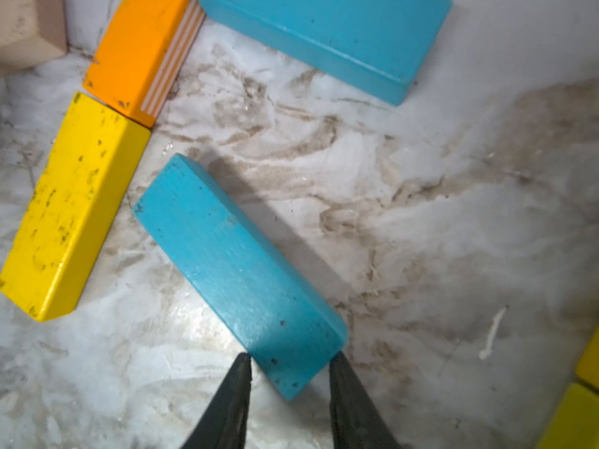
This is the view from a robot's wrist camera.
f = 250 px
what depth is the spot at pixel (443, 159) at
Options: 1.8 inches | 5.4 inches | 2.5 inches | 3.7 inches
3.7 inches

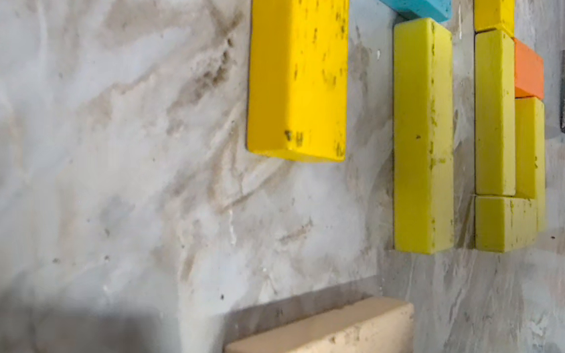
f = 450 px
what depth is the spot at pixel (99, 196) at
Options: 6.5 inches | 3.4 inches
3.4 inches

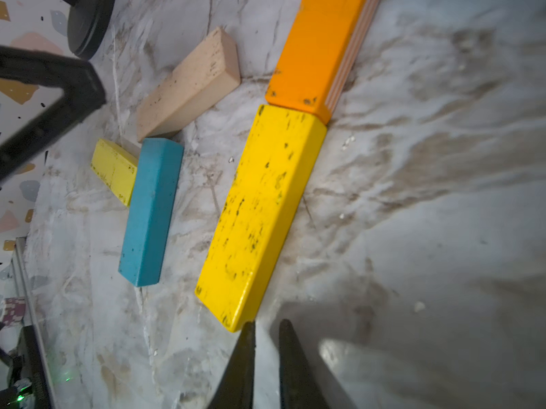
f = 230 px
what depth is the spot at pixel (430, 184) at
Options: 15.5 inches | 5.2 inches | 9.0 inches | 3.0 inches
3.0 inches

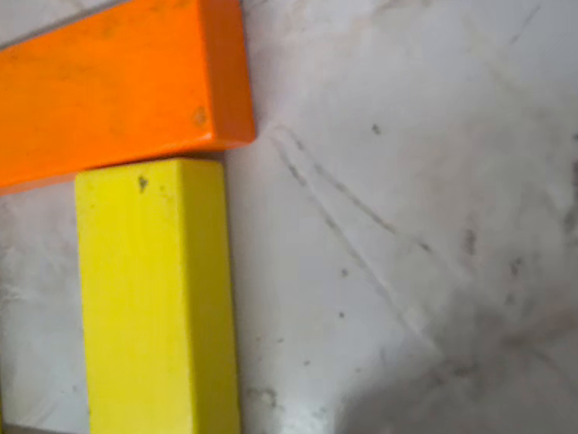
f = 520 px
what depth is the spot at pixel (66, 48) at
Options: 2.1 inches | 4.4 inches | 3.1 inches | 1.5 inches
4.4 inches

